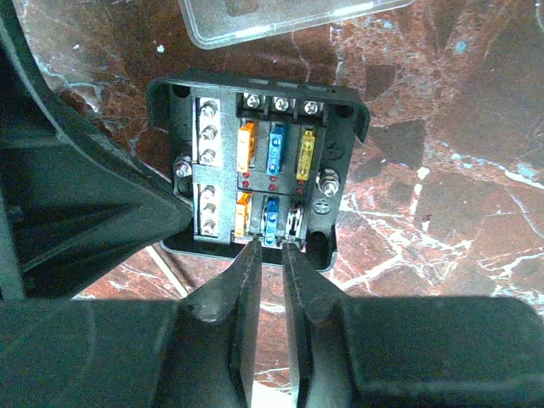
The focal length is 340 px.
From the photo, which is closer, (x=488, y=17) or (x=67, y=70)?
(x=488, y=17)

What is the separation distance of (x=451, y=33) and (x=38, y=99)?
15.0cm

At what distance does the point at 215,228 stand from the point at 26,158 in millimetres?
88

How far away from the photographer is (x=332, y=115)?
14.3cm

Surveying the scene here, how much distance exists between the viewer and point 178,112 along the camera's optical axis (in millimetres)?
151

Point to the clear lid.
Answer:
[280,21]

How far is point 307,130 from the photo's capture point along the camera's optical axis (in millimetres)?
139

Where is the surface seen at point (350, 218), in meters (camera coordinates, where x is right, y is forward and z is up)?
(0.043, 0.187, -0.006)

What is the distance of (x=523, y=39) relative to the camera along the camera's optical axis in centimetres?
13.7

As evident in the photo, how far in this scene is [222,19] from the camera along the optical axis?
0.408ft

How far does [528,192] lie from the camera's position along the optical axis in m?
0.170

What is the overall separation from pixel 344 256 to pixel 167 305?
0.570ft

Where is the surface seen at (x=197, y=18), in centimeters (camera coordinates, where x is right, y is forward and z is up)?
(-2.9, 12.5, 7.1)

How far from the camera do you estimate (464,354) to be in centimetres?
3.0

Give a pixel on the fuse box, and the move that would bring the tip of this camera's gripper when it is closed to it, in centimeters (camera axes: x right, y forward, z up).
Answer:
(255,183), offset (-0.3, 0.4, 2.9)

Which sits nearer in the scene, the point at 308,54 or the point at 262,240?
the point at 308,54

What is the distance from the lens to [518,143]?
6.20 inches

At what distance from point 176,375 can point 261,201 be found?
120mm

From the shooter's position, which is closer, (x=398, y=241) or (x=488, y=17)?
(x=488, y=17)
